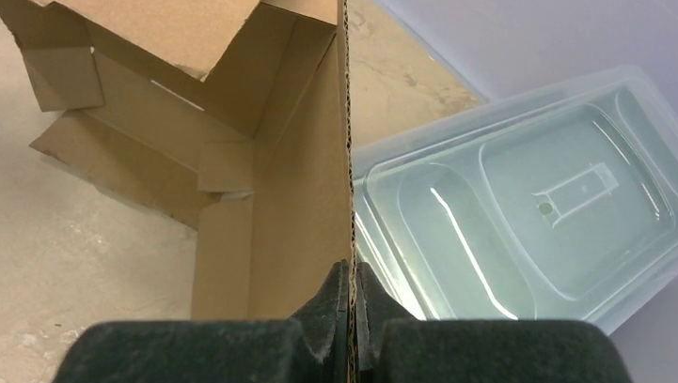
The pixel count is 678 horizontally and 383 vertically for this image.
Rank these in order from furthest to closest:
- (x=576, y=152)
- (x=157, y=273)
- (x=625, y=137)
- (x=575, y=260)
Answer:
(x=157, y=273)
(x=625, y=137)
(x=576, y=152)
(x=575, y=260)

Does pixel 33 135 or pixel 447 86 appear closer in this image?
pixel 33 135

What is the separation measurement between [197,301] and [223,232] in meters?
0.069

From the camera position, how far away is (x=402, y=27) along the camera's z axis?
2.093 feet

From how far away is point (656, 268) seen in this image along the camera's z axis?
30.5 cm

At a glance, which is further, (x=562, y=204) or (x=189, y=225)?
(x=189, y=225)

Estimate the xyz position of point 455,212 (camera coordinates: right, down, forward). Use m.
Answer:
(0.077, 0.014, 0.268)

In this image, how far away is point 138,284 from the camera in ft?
1.289

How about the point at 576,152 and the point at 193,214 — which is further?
the point at 193,214

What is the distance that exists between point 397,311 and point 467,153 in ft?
0.738

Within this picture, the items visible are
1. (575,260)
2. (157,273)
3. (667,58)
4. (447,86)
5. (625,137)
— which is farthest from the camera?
(447,86)

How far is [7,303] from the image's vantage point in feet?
1.178

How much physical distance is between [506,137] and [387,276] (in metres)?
0.157

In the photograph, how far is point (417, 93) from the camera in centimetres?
59.2

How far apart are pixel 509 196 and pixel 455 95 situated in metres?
0.363

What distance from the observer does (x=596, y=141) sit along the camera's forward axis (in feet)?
1.127

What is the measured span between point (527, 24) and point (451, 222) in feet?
1.383

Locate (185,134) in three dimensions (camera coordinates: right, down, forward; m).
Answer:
(-0.156, -0.058, 0.423)

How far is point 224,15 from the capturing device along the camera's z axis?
165 millimetres

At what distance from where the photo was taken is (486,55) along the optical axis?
612 millimetres

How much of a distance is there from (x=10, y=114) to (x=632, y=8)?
0.689 m

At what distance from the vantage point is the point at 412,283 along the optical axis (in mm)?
237

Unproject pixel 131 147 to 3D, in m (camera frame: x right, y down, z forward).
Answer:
(-0.212, -0.045, 0.424)
